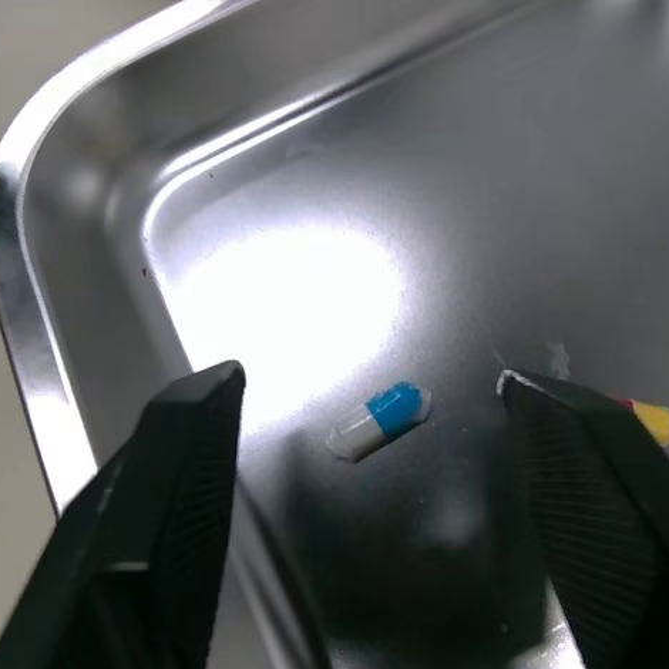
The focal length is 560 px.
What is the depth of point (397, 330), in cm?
12.9
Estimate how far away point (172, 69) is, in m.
0.14
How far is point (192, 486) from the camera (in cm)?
6.9
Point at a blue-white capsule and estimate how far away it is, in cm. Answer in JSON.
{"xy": [375, 419], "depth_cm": 12.2}
